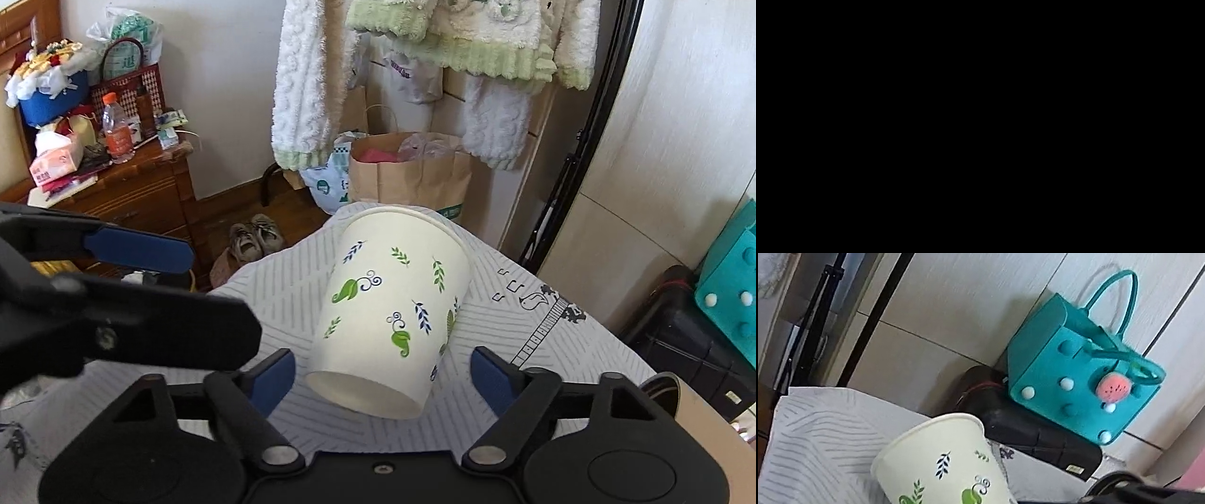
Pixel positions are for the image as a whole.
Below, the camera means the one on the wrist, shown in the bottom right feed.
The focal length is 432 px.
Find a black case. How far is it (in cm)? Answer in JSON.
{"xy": [1038, 431], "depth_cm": 86.0}
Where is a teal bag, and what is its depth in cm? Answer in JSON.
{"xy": [1085, 379], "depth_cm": 81.6}
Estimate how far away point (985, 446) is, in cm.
22.9
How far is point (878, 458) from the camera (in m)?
0.226
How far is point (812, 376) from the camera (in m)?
1.168
